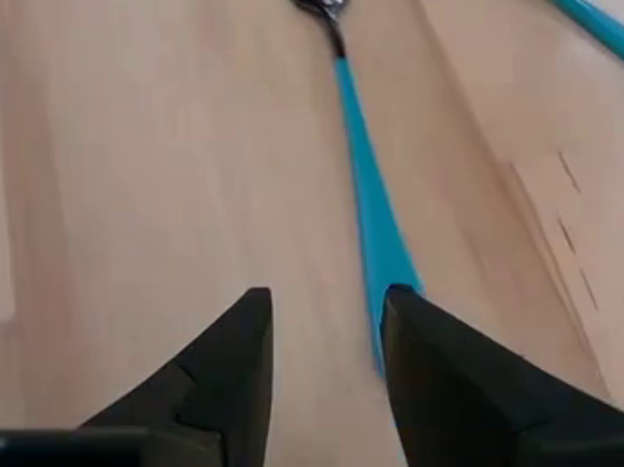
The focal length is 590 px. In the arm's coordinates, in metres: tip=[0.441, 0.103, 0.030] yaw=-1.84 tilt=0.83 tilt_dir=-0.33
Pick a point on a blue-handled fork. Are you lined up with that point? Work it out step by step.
Blue-handled fork: pixel (349, 115)
Spot straight below the gripper: (311, 357)
Offset right in the image ≈ 0.013 m
Offset up in the image ≈ 0.071 m
Image right, in the arm's axes = (cos(yaw), sin(yaw)) = (cos(-1.84), sin(-1.84)) = (-0.266, -0.964)
Image up, in the arm's axes = (-sin(yaw), cos(yaw)) = (0.964, -0.266)
Move = offset right × image right + offset up × image up = 0.013 × (-0.266, -0.964) + 0.071 × (0.964, -0.266) = (0.065, -0.031) m
New position = tip + move = (0.441, 0.103) + (0.065, -0.031) = (0.506, 0.072) m
Length of the move = √(0.065² + (-0.031)²) = 0.072 m
Lined up (within 0.02 m)? 0.072 ≥ 0.02, so no
